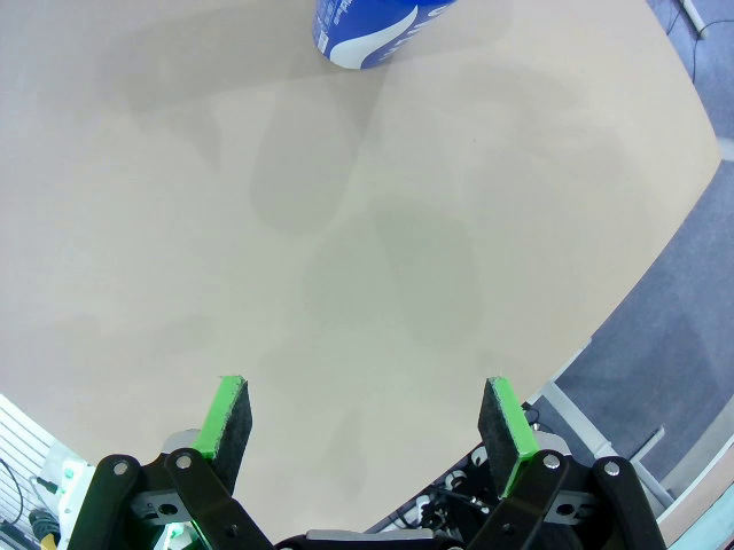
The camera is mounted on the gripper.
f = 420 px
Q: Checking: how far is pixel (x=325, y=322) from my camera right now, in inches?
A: 10.6
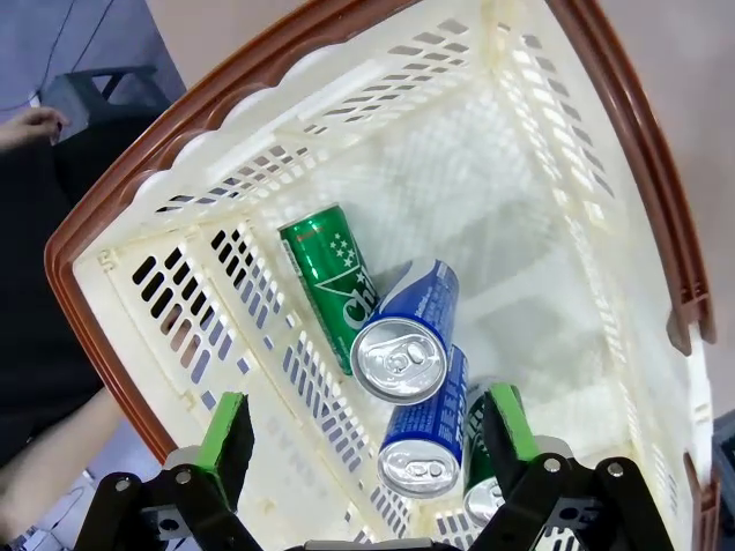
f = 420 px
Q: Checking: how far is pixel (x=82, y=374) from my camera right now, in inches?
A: 17.5
